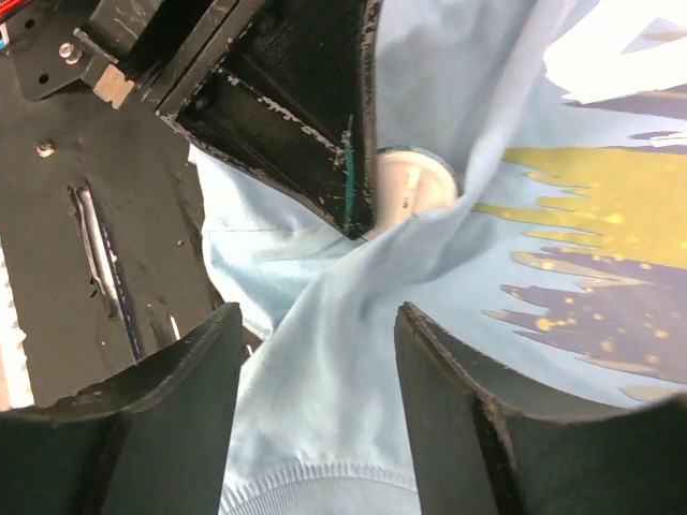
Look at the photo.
* **the point at (477, 240) distance from viewpoint:** 19 cm
* **depth to the point at (277, 260):** 19 cm
* **camera range to the point at (219, 187):** 20 cm
* **additional distance the point at (158, 168) beyond the point at (356, 222):** 6 cm
* **viewer distance to the point at (88, 254):** 22 cm
* **distance from camera to the point at (209, 52):** 12 cm
* **3D dist the point at (88, 254) to the point at (158, 168):** 5 cm
